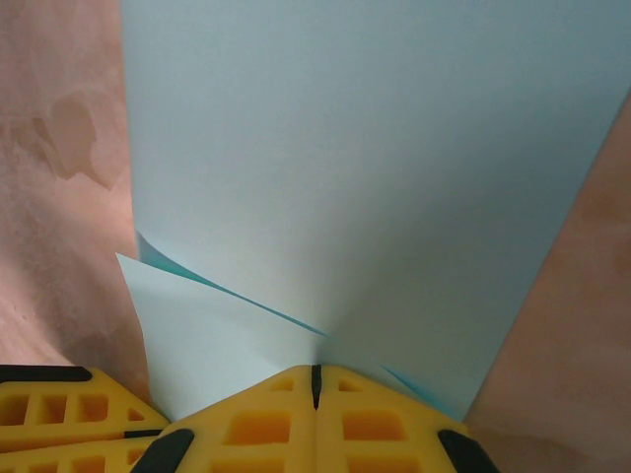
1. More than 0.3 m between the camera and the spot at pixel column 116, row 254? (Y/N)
N
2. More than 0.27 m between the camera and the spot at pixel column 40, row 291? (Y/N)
N
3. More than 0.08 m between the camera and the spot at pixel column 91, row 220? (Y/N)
Y
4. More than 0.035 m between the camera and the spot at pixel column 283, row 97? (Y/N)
Y
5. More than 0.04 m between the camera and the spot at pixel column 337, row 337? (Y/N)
Y
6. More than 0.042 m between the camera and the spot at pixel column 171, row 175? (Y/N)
Y
